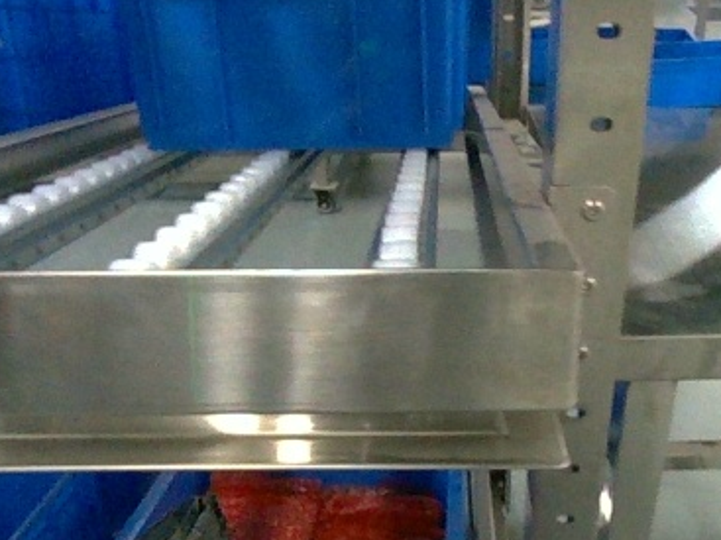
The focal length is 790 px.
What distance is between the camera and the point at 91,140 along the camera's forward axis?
0.90 m

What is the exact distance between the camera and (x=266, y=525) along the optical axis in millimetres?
919

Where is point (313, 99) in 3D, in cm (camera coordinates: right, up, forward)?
(-4.4, 16.7, 80.5)

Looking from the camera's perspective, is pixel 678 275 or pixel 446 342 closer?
pixel 446 342

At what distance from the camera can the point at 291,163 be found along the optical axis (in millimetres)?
826

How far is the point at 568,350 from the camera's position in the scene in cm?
33.9

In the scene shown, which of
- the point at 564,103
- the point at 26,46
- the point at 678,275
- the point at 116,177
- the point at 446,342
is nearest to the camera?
the point at 446,342

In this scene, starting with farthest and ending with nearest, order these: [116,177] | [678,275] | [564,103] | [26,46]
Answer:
[26,46], [116,177], [678,275], [564,103]

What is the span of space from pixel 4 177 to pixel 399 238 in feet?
1.40

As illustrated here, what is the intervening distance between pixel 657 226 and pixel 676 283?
0.389ft

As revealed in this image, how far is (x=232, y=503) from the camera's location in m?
0.96

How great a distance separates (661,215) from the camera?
28.80 inches

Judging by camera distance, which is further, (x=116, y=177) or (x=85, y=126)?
(x=85, y=126)

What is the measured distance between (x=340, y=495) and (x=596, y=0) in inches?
27.16

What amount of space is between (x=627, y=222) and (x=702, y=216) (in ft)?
1.05

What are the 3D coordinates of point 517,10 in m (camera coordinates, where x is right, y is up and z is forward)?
(0.203, 0.333, 1.027)

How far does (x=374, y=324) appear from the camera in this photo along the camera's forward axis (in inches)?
13.52

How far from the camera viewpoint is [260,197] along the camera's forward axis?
0.69 m

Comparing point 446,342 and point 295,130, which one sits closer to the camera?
point 446,342

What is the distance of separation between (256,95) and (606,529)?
52.7 cm

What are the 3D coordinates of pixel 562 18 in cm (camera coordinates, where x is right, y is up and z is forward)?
(10.4, 12.9, 40.8)

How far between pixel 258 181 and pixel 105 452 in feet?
1.19

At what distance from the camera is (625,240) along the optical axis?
0.46 m
